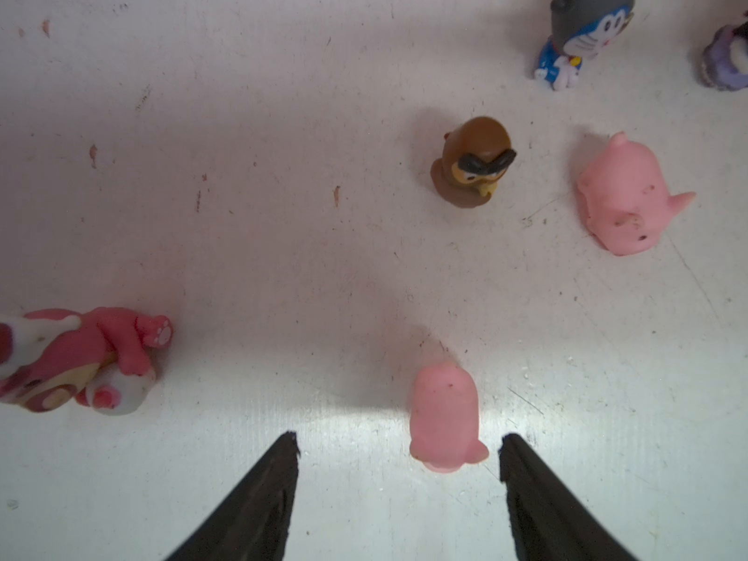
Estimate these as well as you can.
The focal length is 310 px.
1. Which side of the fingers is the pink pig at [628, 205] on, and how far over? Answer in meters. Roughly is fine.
right 0.10 m
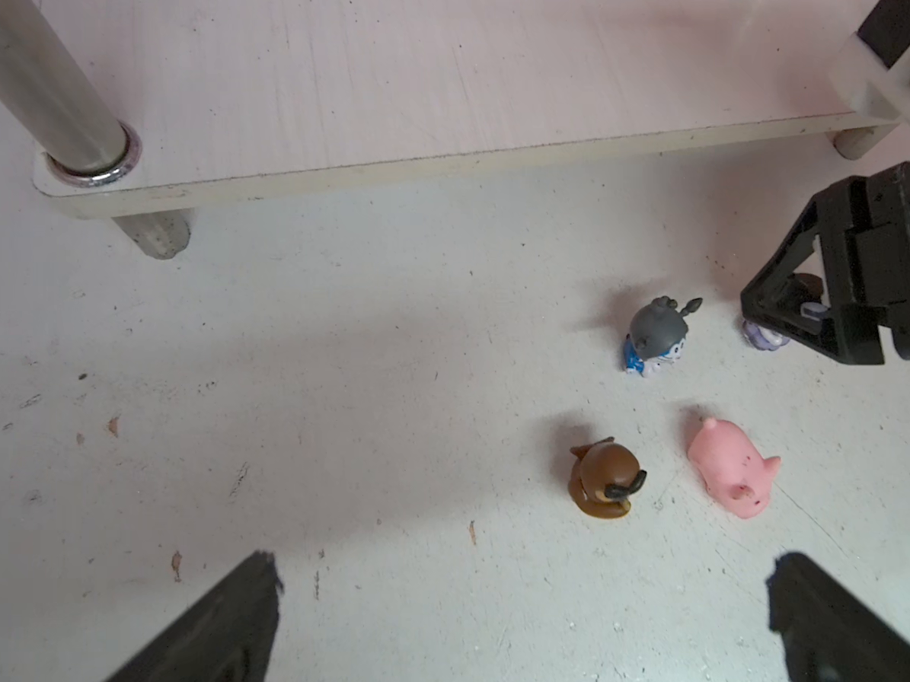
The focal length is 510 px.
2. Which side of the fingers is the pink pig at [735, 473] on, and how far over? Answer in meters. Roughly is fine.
right 0.10 m
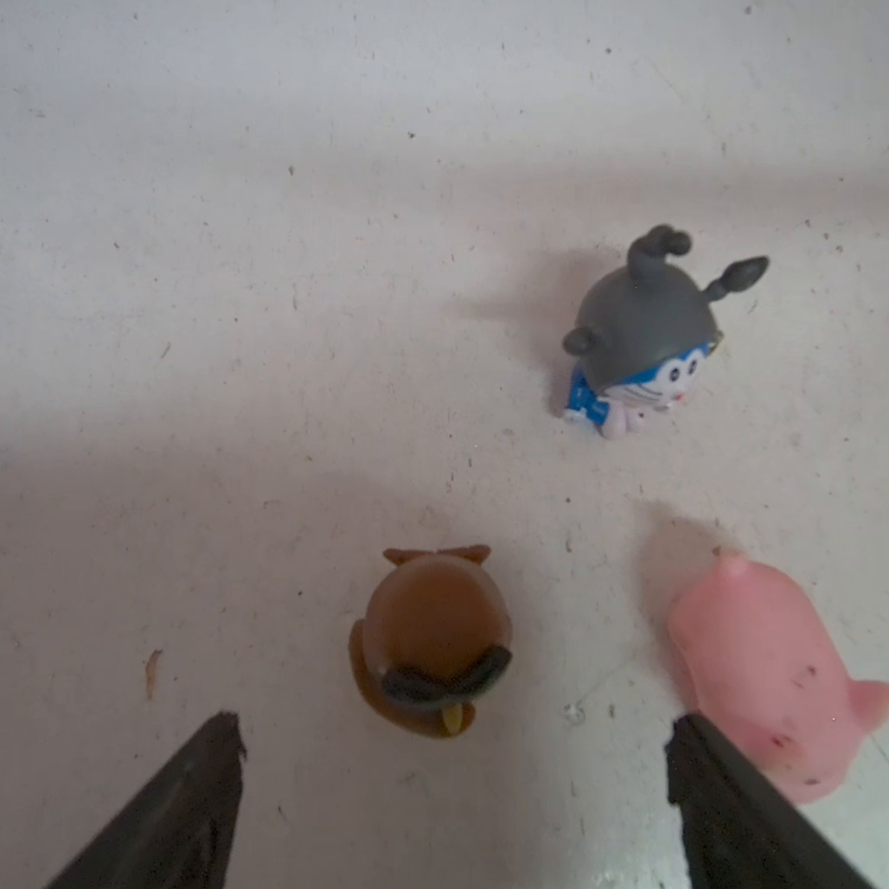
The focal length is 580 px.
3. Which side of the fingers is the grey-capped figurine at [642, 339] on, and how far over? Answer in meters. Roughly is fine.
right 0.04 m
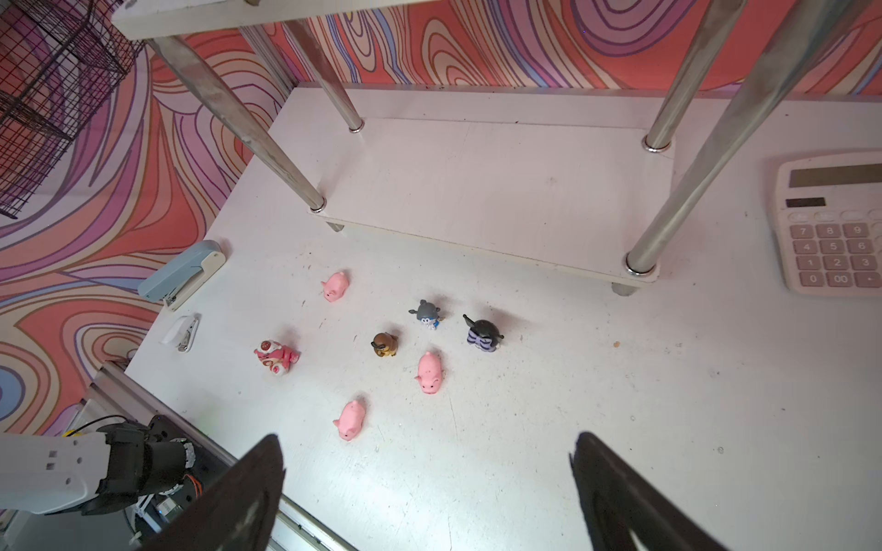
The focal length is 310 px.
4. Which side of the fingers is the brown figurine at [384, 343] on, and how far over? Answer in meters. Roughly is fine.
left 0.06 m
